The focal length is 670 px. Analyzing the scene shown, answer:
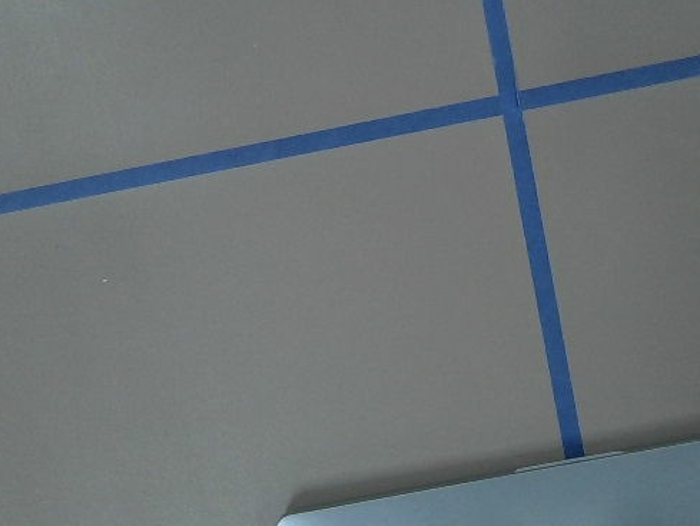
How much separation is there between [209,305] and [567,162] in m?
0.195

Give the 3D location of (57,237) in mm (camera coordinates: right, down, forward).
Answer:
(-150, -13, 353)

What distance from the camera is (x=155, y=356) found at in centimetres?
35.3

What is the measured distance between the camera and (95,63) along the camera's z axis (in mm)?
343

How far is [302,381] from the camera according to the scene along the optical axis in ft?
1.136

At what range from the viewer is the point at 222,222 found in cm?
34.3

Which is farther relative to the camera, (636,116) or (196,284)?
(196,284)

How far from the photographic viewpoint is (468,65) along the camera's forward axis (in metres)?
0.323

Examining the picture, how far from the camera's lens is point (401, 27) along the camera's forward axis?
32.5 cm

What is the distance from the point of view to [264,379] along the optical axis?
348mm

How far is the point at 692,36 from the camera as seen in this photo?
1.018ft

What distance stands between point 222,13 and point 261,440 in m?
0.218

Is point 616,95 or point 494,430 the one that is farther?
point 494,430

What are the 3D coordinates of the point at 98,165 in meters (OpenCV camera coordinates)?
(-0.128, -0.050, 0.347)

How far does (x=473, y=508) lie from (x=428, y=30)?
238mm

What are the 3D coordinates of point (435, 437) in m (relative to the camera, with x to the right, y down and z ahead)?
(0.044, 0.089, 0.341)

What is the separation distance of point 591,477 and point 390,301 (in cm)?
13.3

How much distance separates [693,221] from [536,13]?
128 millimetres

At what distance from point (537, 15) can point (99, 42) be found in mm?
219

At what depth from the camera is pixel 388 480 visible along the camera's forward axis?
345 mm
